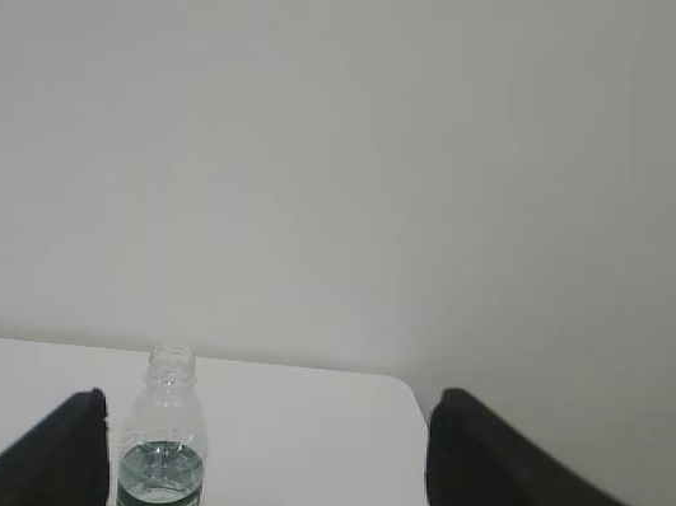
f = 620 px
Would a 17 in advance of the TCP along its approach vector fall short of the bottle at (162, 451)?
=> nope
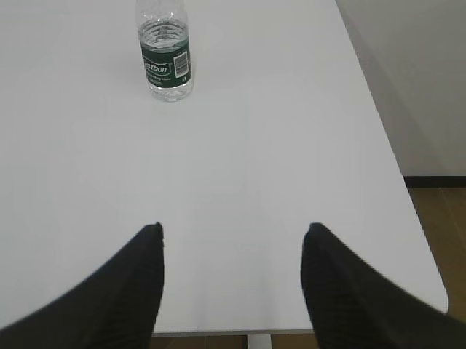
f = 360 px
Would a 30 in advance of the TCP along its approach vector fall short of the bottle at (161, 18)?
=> nope
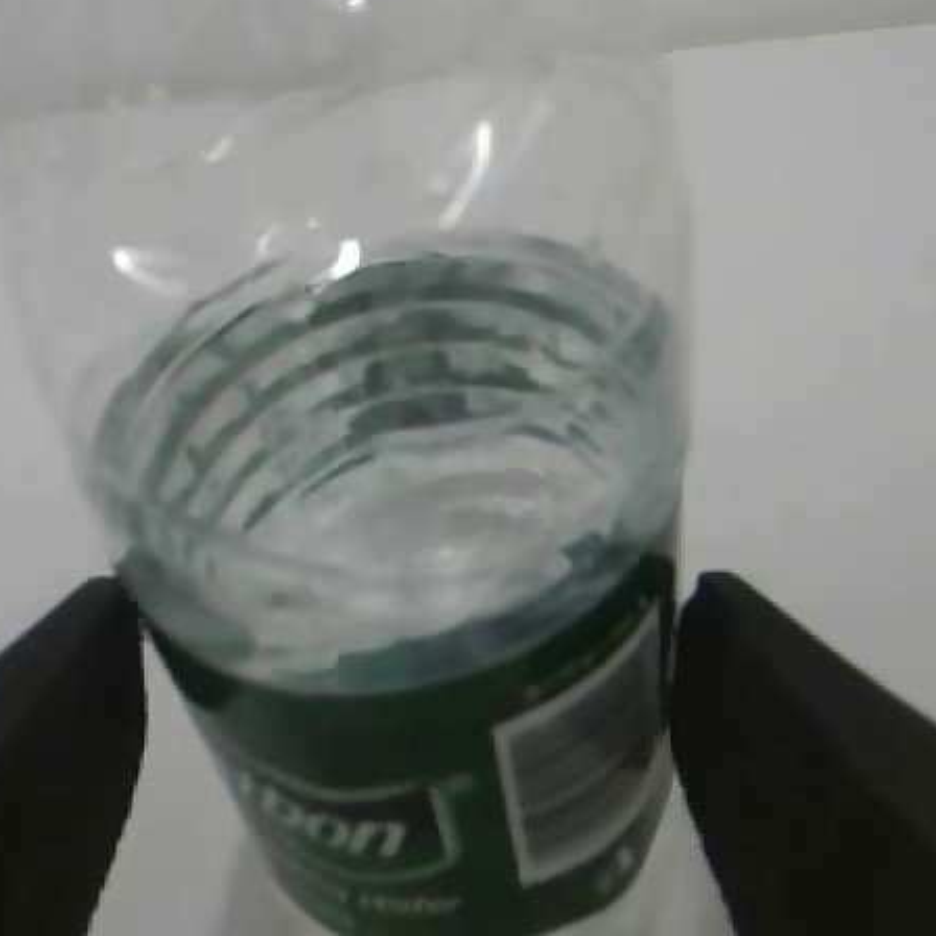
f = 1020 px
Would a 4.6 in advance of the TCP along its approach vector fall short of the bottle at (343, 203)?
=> yep
